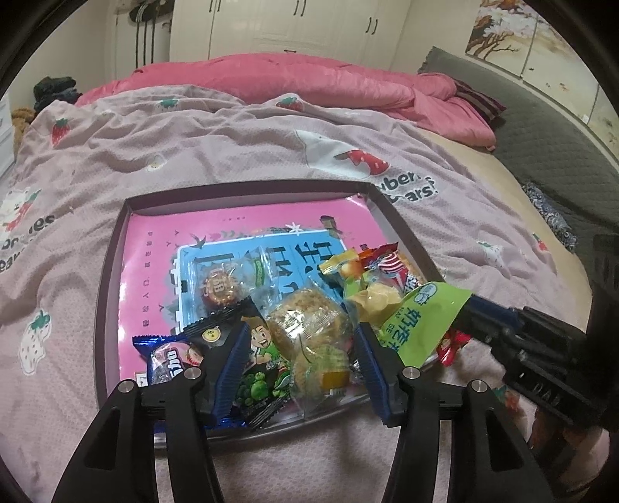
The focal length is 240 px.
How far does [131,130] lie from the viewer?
0.965ft

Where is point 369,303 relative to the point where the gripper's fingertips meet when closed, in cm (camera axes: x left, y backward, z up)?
(-4.5, -2.8, 0.8)

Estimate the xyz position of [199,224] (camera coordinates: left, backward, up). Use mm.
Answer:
(108, -227, 42)

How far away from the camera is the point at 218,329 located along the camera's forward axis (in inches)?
5.26

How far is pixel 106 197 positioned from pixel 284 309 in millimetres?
267

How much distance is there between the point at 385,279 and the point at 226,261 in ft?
0.45

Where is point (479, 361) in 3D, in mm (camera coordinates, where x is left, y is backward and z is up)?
(-182, -185, -101)

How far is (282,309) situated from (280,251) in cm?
8.0

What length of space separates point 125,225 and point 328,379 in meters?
0.23

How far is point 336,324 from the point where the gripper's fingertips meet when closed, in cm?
4.2

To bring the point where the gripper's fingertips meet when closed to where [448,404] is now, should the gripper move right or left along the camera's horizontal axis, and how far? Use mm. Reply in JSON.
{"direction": "right", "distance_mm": 50}

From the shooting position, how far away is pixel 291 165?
329 millimetres

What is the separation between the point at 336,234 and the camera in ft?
0.85

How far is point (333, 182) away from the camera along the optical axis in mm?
281

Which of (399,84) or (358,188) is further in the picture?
(399,84)

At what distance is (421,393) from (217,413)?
67 millimetres

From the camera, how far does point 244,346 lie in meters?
0.10

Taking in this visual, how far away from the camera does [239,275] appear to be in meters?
0.17

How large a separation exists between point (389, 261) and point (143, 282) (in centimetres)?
21.4

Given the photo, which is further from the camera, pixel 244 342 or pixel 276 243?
pixel 276 243

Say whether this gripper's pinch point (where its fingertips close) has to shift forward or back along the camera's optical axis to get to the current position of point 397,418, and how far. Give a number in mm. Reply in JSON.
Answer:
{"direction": "back", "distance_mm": 69}

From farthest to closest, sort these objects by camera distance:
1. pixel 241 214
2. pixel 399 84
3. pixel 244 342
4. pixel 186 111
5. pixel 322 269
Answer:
pixel 399 84, pixel 186 111, pixel 241 214, pixel 322 269, pixel 244 342

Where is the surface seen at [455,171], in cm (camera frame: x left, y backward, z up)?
(-34.8, -44.1, 21.5)

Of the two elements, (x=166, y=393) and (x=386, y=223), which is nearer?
(x=166, y=393)

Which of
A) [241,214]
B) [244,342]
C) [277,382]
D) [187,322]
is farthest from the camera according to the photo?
[241,214]

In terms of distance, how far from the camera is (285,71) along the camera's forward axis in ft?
1.67

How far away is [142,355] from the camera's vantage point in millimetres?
131
